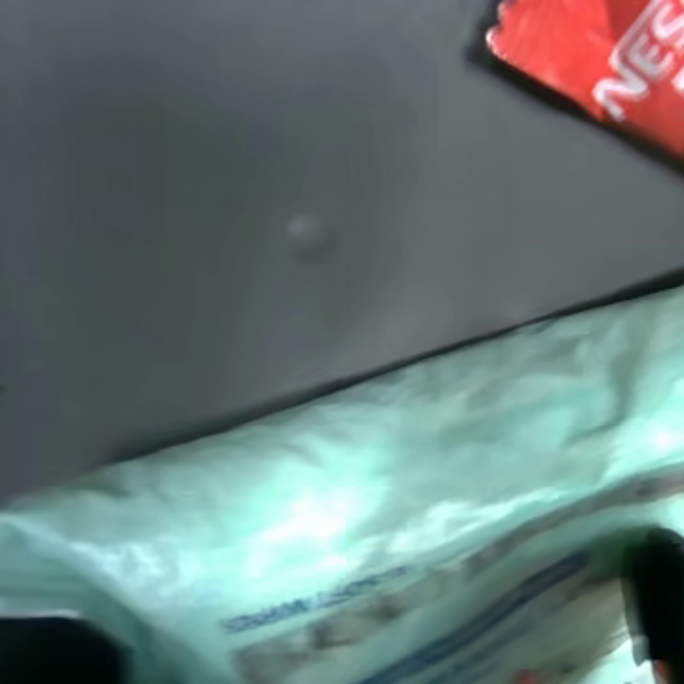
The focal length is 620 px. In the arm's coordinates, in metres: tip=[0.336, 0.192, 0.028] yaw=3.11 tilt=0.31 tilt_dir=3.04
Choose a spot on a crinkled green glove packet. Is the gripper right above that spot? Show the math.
Crinkled green glove packet: at (371, 540)
Going straight down, the gripper lands at: (402, 561)
Error right in the image ≈ -0.008 m
Error up in the image ≈ 0.017 m
Image right, in the arm's axes = (cos(yaw), sin(yaw)) = (cos(3.11), sin(3.11)) = (-1.000, 0.032)
Image up, in the arm's axes = (-sin(yaw), cos(yaw)) = (-0.032, -1.000)
Move = error right × image right + error up × image up = -0.008 × (-1.000, 0.032) + 0.017 × (-0.032, -1.000) = (0.007, -0.017) m
Target = tip + move = (0.336, 0.192) + (0.007, -0.017) = (0.343, 0.175) m
Distance to move = √(0.007² + (-0.017)²) = 0.018 m
Lined up (within 0.02 m)? 0.018 < 0.02, so yes
